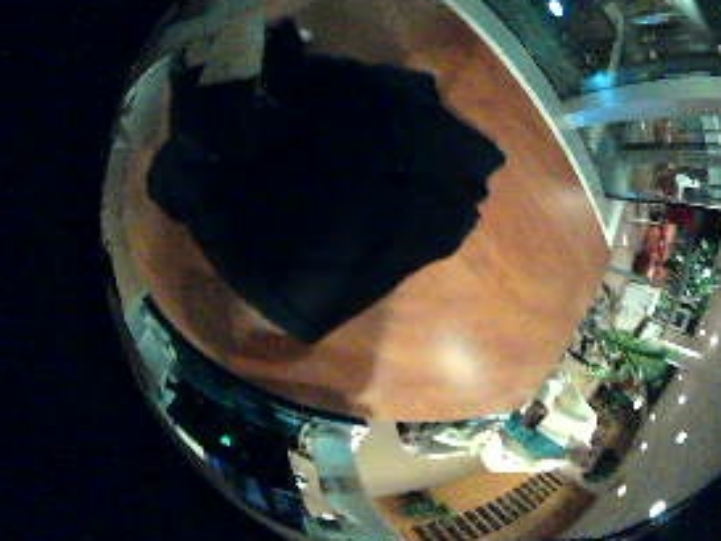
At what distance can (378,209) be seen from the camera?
194 mm

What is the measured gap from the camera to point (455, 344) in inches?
11.69

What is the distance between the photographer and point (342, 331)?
0.269 m

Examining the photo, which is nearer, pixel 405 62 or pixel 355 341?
pixel 405 62

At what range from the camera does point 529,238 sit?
236 millimetres

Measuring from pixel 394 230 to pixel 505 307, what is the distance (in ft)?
0.808

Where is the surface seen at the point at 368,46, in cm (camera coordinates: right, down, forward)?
(-2.6, -23.7, 14.1)

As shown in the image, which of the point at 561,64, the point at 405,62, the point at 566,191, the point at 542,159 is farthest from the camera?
the point at 561,64

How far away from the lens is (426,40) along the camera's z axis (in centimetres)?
13.1

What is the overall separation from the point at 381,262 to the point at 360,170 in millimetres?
95

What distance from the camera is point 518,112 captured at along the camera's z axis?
15.8cm

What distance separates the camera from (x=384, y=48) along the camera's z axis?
0.141 m

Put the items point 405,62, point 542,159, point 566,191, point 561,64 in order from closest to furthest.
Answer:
point 405,62 → point 542,159 → point 566,191 → point 561,64

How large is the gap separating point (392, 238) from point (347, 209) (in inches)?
2.11

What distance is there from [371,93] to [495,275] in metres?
0.294

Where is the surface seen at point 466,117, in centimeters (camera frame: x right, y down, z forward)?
(11.2, -18.5, 16.9)

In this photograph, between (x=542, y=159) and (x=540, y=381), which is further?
(x=540, y=381)

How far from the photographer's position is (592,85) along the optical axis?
0.164 metres

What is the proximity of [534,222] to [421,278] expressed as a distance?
21.3 centimetres

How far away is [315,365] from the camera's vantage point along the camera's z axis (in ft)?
0.945

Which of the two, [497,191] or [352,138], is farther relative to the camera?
[497,191]

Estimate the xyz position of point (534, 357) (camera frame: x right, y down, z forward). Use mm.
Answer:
(391, 255, 360)

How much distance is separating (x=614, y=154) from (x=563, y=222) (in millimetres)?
1156
